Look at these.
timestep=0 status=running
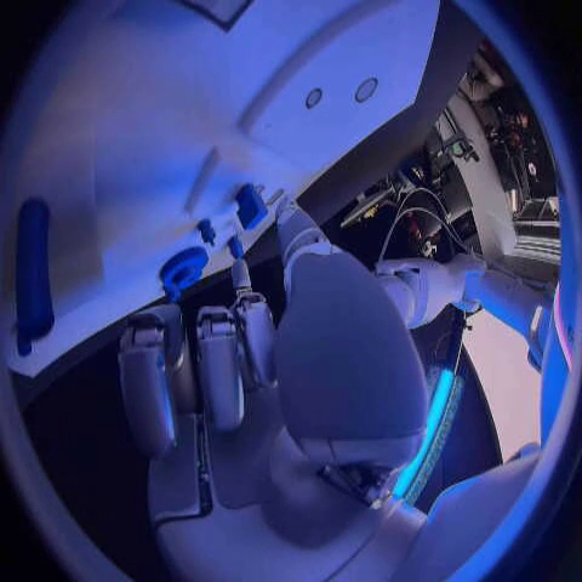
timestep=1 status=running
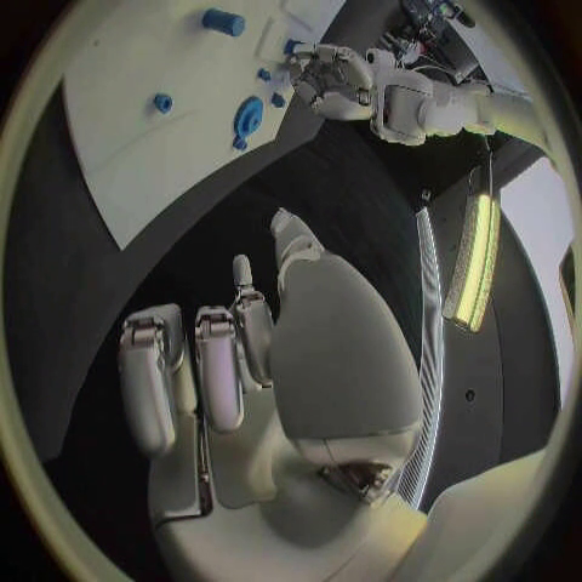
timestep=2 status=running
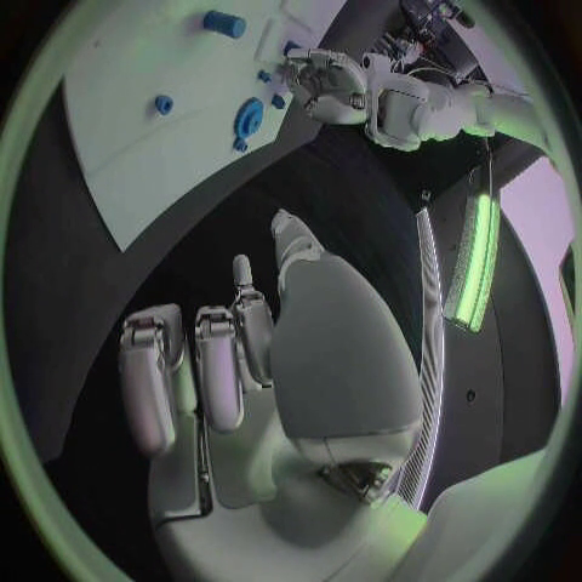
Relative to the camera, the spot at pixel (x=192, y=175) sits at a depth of 21 centimeters.
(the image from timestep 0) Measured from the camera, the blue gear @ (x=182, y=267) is 16 centimeters away.
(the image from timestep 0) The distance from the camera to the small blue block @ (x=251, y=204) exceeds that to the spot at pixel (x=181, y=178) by 4 centimeters.
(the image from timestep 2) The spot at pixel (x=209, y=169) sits 23 centimeters from the camera.
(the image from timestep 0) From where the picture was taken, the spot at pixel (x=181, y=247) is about 15 centimeters away.
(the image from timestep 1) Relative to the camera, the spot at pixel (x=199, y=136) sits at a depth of 17 centimeters.
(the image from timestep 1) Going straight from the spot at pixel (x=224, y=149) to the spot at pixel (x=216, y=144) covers 3 centimeters.
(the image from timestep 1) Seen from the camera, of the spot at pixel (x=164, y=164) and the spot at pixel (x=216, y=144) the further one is the spot at pixel (x=216, y=144).
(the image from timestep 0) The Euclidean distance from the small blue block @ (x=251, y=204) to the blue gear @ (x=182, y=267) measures 10 centimeters.
